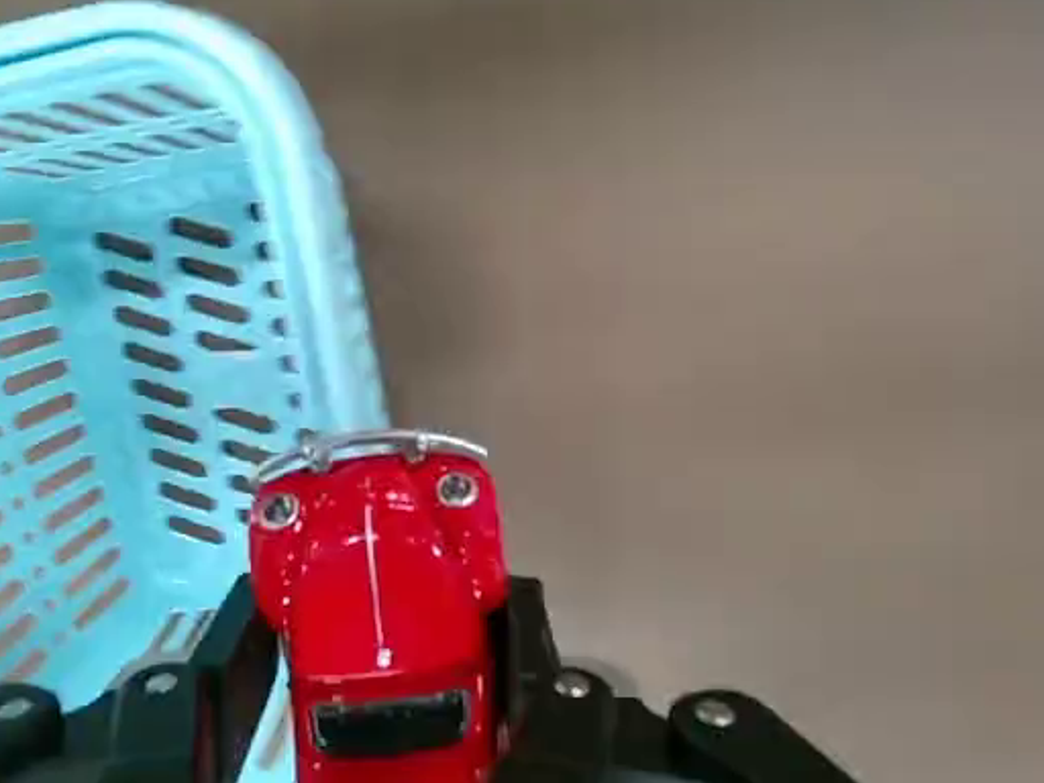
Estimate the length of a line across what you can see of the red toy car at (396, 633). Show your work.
True size ≈ 3.3 cm
Endpoints: (280, 633), (486, 633)
Apparent size = 486 - 280 = 206 px
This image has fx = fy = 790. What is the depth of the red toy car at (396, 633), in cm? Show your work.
Distance = focal length · true size / apparent size = 790 · 3.3 / 206 = 12.7 cm
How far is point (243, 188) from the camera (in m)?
0.43
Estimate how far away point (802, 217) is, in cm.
39.8
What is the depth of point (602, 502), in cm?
44.3
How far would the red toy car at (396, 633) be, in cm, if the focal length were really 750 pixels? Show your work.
Distance = focal length · true size / apparent size = 750 · 3.3 / 206 = 12.0 cm
